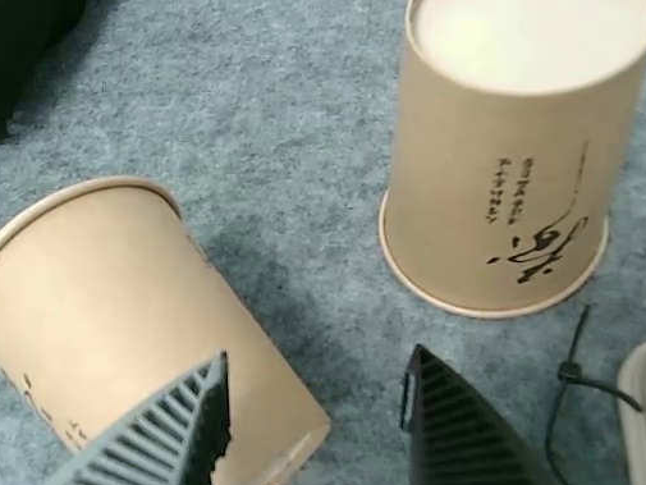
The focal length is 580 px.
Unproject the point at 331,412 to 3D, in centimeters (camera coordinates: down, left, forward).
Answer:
(5.8, -0.3, 19.7)

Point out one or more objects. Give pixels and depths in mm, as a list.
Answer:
- inverted cup (522, 127): 144 mm

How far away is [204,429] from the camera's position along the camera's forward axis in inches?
4.06

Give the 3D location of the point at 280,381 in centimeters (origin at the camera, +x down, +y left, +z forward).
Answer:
(3.9, 1.2, 16.2)

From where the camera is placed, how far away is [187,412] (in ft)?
0.345

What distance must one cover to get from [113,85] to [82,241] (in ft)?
0.514

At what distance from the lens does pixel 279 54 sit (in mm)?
280

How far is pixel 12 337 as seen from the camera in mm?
153

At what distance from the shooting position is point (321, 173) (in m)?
0.245

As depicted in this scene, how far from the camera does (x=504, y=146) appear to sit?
0.492 feet

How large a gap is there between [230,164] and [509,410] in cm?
14.8

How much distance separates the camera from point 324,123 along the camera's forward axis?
0.844 feet

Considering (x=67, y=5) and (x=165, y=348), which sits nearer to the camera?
(x=165, y=348)

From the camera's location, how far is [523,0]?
5.84 inches

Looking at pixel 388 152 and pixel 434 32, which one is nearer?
pixel 434 32

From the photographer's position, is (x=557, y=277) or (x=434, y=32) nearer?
(x=434, y=32)

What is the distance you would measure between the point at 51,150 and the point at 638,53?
244 mm

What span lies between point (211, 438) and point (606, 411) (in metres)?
0.133
